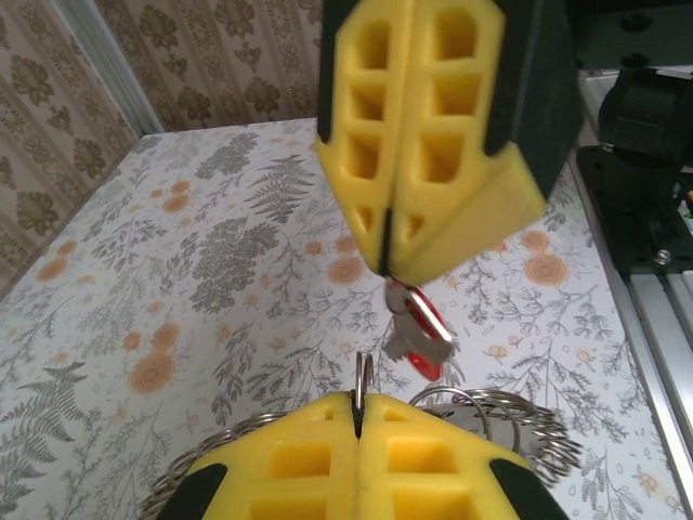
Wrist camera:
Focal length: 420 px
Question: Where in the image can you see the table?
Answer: (162, 271)

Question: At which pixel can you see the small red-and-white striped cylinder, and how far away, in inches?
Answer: I don't see any small red-and-white striped cylinder in this image.

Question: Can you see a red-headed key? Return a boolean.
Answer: true

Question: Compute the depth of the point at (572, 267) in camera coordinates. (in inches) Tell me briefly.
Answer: 16.0 inches, roughly.

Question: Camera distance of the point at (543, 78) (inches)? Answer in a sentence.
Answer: Its depth is about 3.1 inches.

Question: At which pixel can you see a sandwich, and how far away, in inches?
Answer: There isn't a sandwich in this view.

